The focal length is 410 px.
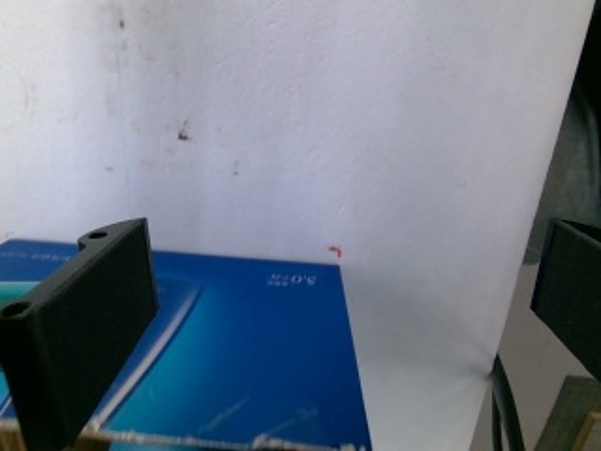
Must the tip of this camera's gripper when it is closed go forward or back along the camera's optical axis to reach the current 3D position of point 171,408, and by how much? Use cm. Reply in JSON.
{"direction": "forward", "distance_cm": 5.7}

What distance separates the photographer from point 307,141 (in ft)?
0.911

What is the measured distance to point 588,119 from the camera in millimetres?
355

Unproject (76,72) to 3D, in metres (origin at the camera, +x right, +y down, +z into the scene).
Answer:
(-0.144, -0.098, 0.263)

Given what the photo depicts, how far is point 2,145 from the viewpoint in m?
0.279

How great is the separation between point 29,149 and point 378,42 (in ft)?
0.801

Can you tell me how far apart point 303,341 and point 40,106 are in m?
0.228

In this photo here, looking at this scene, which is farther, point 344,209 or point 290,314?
point 344,209

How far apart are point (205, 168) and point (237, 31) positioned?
0.091 metres

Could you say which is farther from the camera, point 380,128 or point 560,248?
point 380,128

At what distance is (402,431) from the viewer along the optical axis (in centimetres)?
36.7

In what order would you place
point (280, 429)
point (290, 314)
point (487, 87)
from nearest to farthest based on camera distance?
1. point (280, 429)
2. point (290, 314)
3. point (487, 87)

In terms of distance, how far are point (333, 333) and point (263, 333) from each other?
38 millimetres

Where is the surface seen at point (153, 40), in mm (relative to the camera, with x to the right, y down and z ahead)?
(-92, -116, 256)

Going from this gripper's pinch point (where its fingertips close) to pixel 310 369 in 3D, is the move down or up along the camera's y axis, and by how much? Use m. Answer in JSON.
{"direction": "down", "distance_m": 0.062}

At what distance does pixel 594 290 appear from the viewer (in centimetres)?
7.9

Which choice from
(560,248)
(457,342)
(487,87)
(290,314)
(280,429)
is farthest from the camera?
(457,342)

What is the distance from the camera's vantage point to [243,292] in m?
0.258

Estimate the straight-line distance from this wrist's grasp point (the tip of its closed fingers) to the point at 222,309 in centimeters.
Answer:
14.4

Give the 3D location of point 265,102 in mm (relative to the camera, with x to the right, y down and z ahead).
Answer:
(-23, -81, 269)

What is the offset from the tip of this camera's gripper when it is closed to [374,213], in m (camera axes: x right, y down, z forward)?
(0.042, -0.016, 0.182)

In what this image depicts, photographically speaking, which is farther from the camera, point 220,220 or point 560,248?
point 220,220

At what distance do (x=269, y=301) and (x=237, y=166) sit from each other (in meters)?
0.097

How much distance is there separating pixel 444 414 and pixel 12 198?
389 mm

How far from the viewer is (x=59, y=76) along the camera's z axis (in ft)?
0.864

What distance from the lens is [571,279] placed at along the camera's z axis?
86mm

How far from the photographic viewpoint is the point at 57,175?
0.286m
